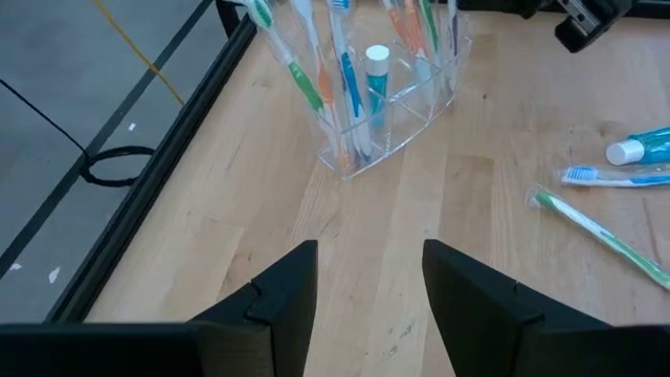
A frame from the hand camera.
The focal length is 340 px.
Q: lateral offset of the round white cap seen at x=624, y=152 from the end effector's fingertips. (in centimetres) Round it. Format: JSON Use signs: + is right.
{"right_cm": 27}

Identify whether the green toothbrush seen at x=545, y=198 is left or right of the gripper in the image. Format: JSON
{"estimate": "right"}

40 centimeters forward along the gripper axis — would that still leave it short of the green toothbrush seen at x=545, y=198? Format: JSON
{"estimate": false}

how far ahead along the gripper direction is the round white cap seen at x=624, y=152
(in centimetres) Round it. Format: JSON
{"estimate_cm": 23}

